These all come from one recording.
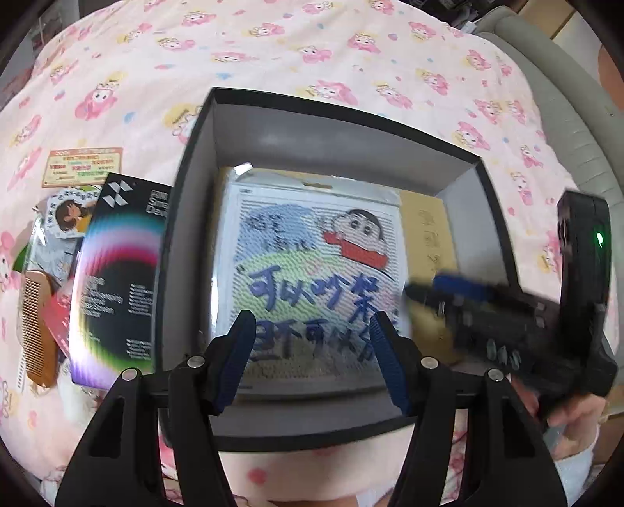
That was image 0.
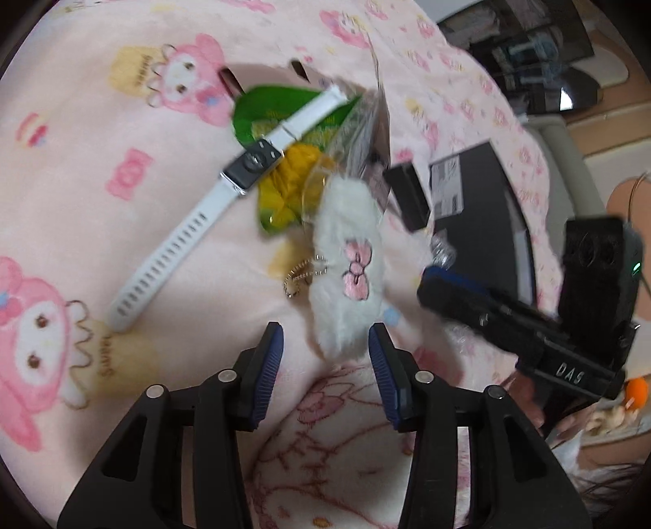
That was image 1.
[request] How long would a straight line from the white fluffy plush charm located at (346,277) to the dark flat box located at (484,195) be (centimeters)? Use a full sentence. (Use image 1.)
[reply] The estimated distance from the dark flat box located at (484,195) to the white fluffy plush charm located at (346,277) is 23.7 centimeters.
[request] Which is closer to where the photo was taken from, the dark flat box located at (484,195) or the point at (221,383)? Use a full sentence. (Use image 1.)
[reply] Of the two, the dark flat box located at (484,195) and the point at (221,383), the one nearest the camera is the point at (221,383).
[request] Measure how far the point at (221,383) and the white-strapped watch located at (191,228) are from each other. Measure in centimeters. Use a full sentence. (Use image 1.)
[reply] The straight-line distance between the point at (221,383) and the white-strapped watch located at (191,228) is 8.9 centimeters.
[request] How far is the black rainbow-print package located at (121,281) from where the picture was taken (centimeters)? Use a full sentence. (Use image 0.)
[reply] Judging by eye, the black rainbow-print package located at (121,281) is 14.3 centimeters from the camera.
